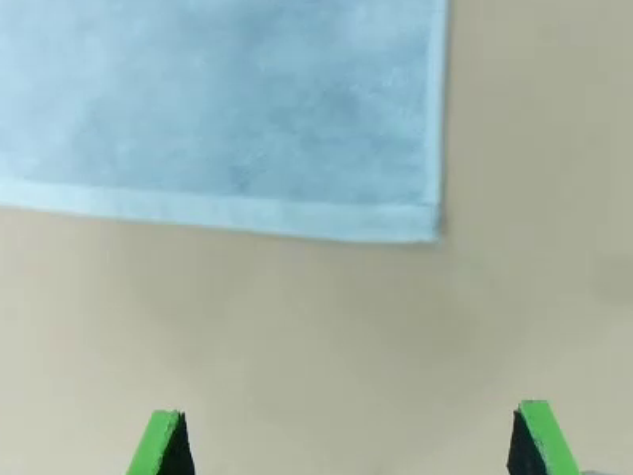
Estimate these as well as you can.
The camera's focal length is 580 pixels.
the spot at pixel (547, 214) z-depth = 10.4in
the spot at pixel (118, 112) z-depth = 12.6in
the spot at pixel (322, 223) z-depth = 11.7in
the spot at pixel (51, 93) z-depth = 13.0in
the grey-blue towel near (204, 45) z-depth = 11.7in
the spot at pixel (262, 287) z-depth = 12.4in
